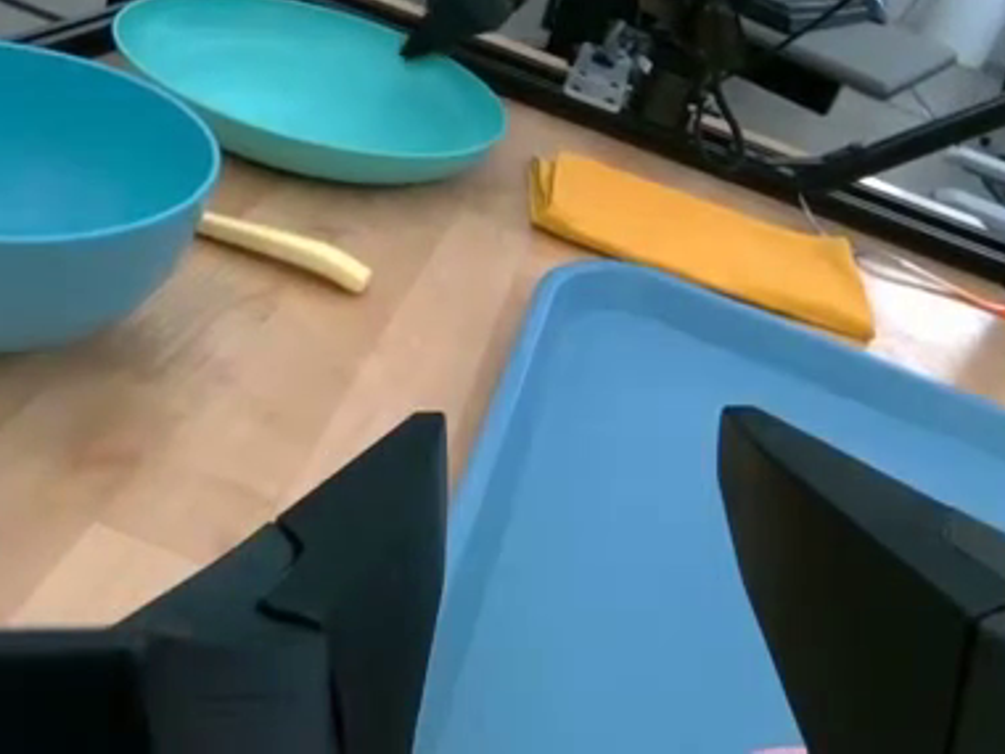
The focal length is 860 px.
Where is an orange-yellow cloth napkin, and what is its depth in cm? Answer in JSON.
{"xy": [633, 220], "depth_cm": 55.1}
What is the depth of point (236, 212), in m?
0.434
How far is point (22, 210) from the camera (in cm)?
35.0
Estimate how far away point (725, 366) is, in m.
0.455
